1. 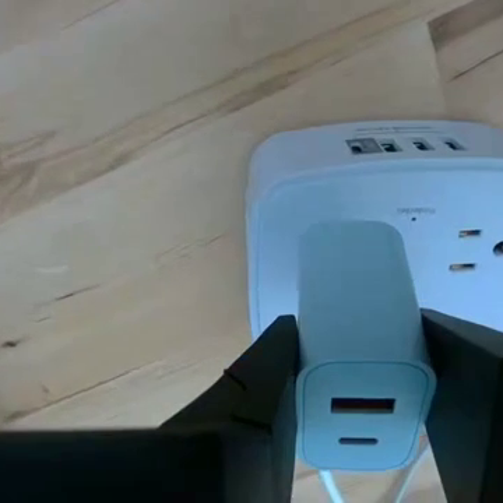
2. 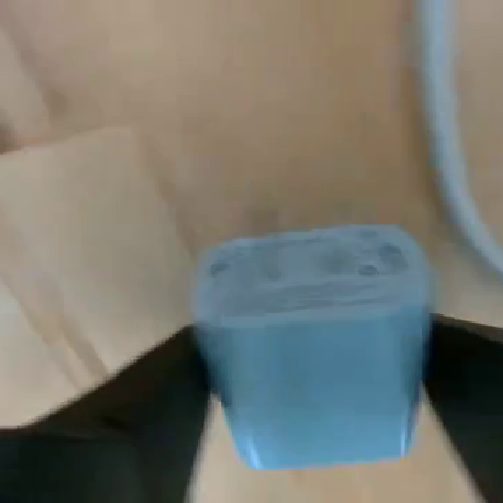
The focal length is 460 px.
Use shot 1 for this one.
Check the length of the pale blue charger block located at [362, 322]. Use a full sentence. Taking its longest dimension, the pale blue charger block located at [362, 322] measures about 58 mm.
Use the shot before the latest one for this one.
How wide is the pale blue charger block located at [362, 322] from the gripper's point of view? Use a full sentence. The pale blue charger block located at [362, 322] is approximately 24 mm in width.
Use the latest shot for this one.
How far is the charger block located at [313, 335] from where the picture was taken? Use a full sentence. The charger block located at [313, 335] appears at a camera distance of 82 mm.
